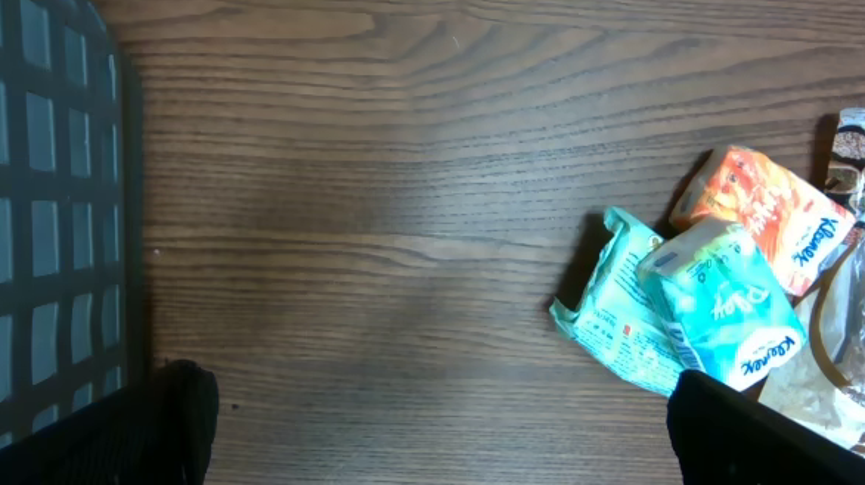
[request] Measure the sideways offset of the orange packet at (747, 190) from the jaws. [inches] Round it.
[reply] Should be 6 inches to the right.
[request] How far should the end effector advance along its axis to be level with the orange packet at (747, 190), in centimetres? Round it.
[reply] Still 16 centimetres.
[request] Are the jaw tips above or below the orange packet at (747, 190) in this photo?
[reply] In the photo, the jaw tips are below the orange packet at (747, 190).
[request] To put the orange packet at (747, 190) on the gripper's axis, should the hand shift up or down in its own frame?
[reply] Move down.
